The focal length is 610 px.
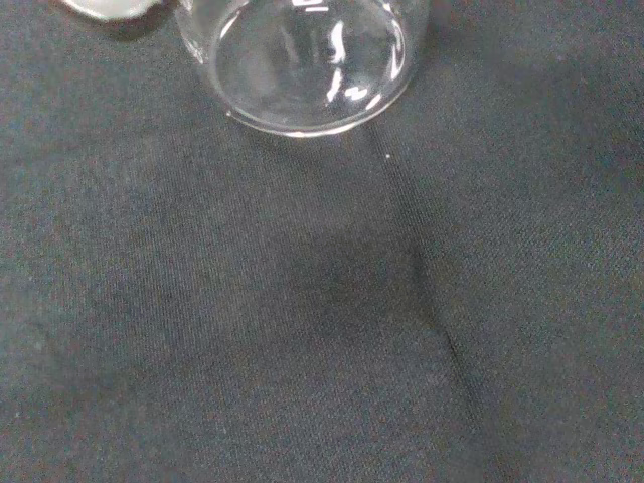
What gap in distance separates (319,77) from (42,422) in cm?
10.8

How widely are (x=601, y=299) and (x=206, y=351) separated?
9.1 cm

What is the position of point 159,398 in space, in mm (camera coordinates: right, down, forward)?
(-37, 35, 138)

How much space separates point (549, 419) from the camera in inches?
5.16

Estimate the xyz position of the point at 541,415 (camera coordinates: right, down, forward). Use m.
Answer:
(0.046, 0.037, 0.132)

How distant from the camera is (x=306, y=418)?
134 mm

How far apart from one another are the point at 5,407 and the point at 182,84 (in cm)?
9.6

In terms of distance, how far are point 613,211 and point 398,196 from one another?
0.052 metres

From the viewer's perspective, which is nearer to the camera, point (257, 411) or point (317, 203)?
point (257, 411)

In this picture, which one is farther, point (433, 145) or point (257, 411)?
point (433, 145)

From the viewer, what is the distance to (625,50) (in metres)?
0.173

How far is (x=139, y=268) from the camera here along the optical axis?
15.2 centimetres

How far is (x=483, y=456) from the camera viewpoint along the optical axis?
0.129 m

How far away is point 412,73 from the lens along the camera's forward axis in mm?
172

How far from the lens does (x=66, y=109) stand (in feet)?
0.576

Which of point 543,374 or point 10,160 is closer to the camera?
point 543,374

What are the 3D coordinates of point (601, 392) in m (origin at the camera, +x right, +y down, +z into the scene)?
(0.059, 0.032, 0.133)

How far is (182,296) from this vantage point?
0.487ft

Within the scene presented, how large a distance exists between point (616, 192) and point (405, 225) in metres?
0.053

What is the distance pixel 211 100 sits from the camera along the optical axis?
17.4 centimetres
